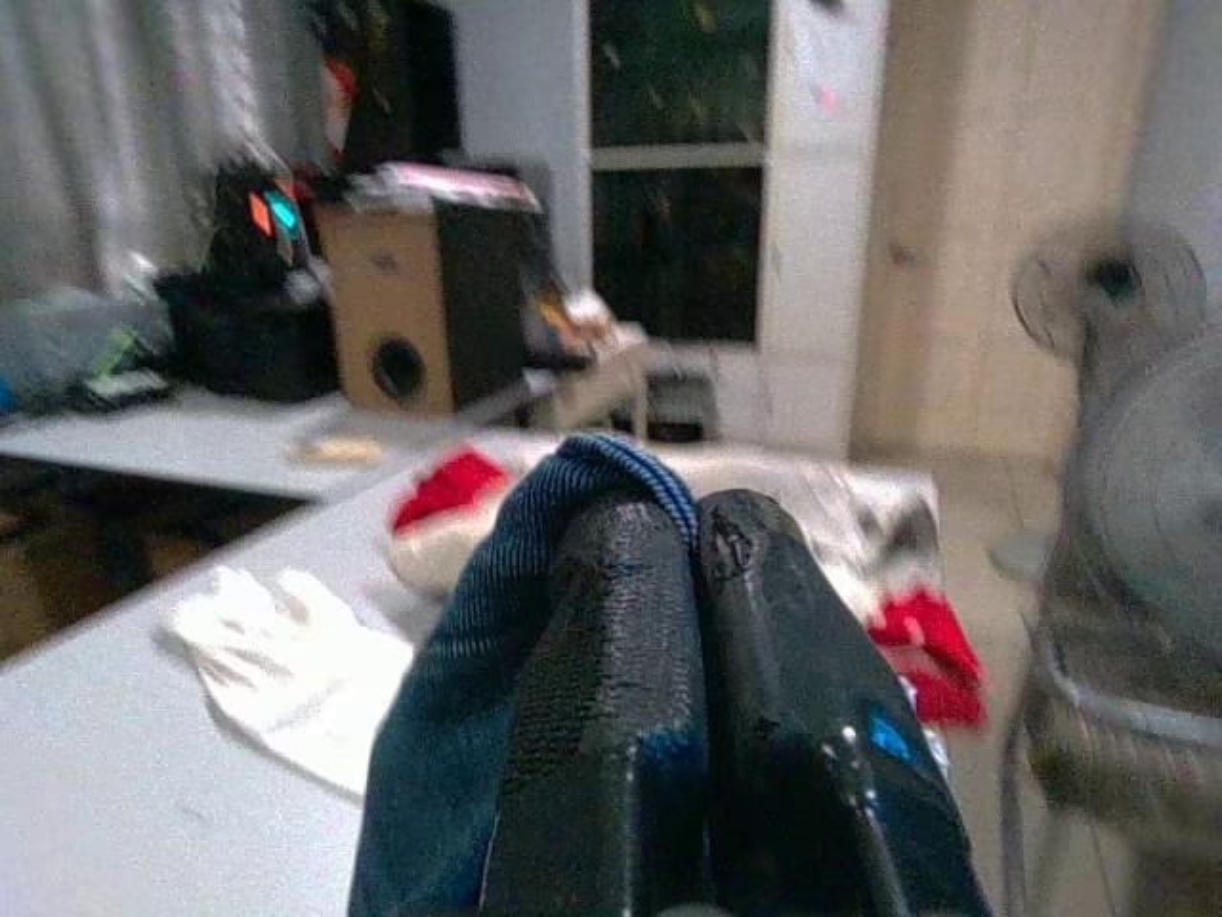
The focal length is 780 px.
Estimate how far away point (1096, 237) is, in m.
0.891
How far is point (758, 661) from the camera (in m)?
0.063
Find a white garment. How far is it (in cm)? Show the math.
Location: (291, 667)
Endpoints: (247, 733), (340, 600)
Apparent size = √((340 − 247)² + (733 − 600)²) = 162 px
True size ≈ 12.5 cm
Distance from the camera = focal length × true size / apparent size = 780 × 12.5 / 162 = 60.2 cm
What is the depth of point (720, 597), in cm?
7.3
